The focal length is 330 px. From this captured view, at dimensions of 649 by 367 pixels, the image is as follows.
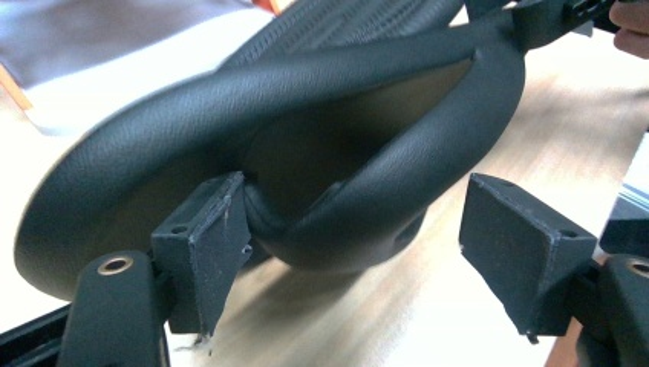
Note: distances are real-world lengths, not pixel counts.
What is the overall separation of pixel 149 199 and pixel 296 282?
0.100 m

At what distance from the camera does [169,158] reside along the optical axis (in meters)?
0.099

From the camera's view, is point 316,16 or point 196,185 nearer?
point 196,185

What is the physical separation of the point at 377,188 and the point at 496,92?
0.071m

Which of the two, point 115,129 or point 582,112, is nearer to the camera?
point 115,129

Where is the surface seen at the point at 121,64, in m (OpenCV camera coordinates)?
(-0.174, -0.102, 0.283)

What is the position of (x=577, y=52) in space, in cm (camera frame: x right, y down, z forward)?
(26.9, -14.0, 35.0)

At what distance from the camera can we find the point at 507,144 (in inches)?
9.87

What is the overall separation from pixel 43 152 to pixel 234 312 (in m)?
0.183

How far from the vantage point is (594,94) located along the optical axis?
0.982ft

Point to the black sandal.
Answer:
[253, 129]

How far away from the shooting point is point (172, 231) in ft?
0.225

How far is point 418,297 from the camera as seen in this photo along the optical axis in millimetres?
168

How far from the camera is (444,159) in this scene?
4.29 inches

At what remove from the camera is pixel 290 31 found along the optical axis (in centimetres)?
22.5

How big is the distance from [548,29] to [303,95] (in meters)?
0.125

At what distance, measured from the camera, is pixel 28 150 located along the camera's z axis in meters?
0.226

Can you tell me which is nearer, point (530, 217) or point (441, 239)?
point (530, 217)
